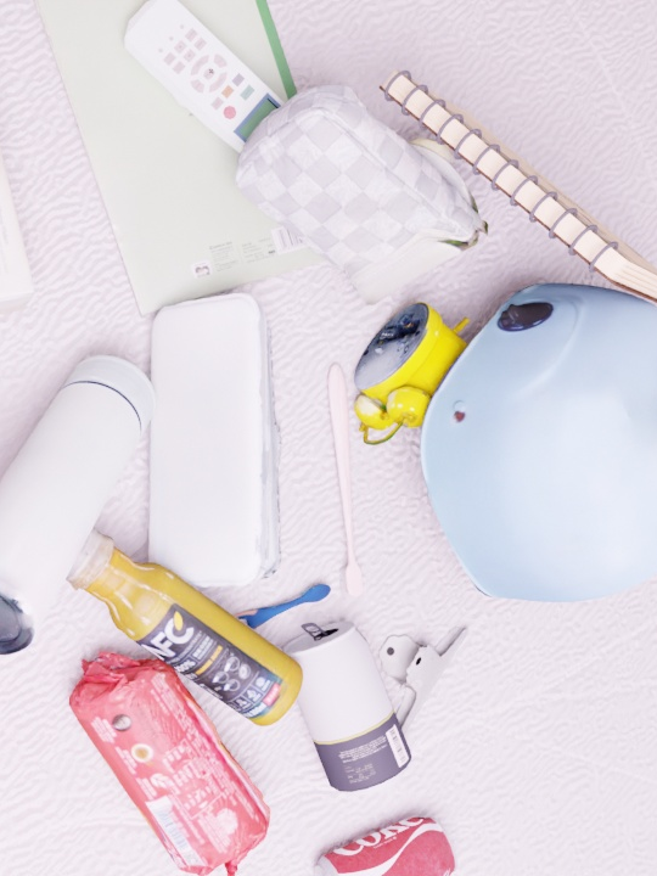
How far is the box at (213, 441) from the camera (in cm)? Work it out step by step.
Edge pixels: (213, 297), (213, 587)
Physical span ≈ 21.6 cm
Span in the image = 587 − 297 = 290 px
Focal length ≈ 1120 px
Distance = focal length × physical span / span in the image = 1120 × 21.6 / 290 = 83.4 cm
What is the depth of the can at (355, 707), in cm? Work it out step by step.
Edge pixels: (315, 623), (375, 785)
Physical span ≈ 12.7 cm
Span in the image = √((375 − 315)² + (785 − 623)²) = 173 px
Distance = focal length × physical span / span in the image = 1120 × 12.7 / 173 = 82.2 cm
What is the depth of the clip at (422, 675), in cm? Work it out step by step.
Edge pixels: (467, 625), (401, 725)
Physical span ≈ 9.2 cm
Span in the image = √((467 − 401)² + (725 − 625)²) = 120 px
Distance = focal length × physical span / span in the image = 1120 × 9.2 / 120 = 85.9 cm
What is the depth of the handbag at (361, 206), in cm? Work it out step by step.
Edge pixels: (274, 110), (447, 260)
Physical span ≈ 16.8 cm
Span in the image = √((447 − 274)² + (260 − 110)²) = 229 px
Distance = focal length × physical span / span in the image = 1120 × 16.8 / 229 = 82.2 cm
